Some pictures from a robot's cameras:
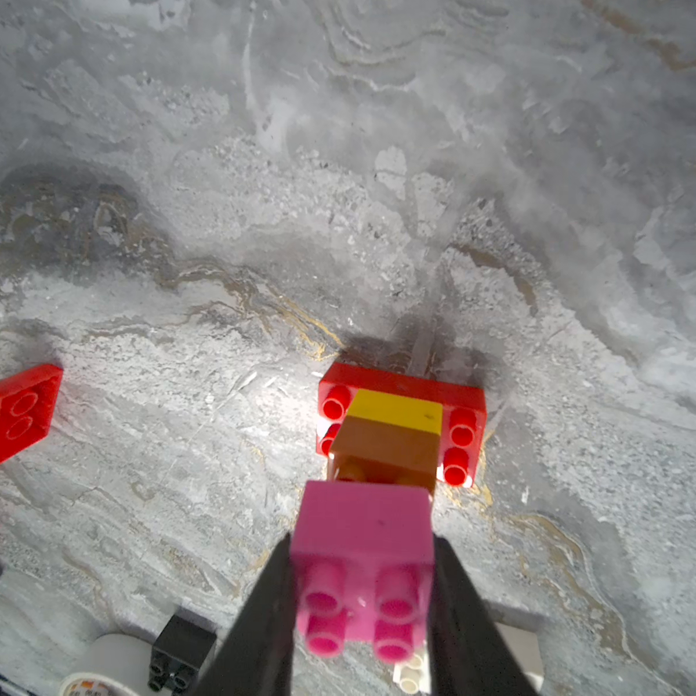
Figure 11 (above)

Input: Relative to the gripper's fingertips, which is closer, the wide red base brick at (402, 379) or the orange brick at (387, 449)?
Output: The orange brick
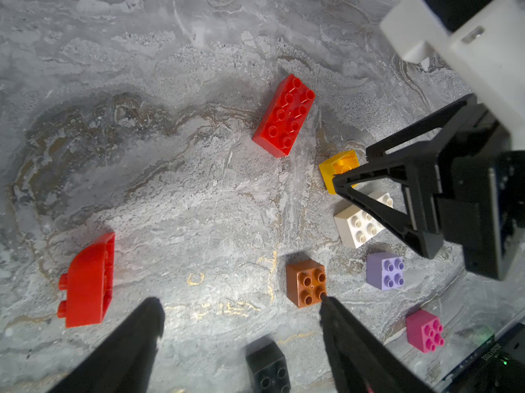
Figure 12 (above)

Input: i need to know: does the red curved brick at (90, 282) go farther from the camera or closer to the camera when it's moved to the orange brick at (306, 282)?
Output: Farther
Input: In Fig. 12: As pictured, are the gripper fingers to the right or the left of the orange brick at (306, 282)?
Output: Left
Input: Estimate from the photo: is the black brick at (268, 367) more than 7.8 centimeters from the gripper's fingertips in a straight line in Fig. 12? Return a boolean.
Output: True
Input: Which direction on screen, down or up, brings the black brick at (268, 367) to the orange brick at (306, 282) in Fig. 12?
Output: Up
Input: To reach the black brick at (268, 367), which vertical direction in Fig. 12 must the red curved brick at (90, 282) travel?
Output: Down
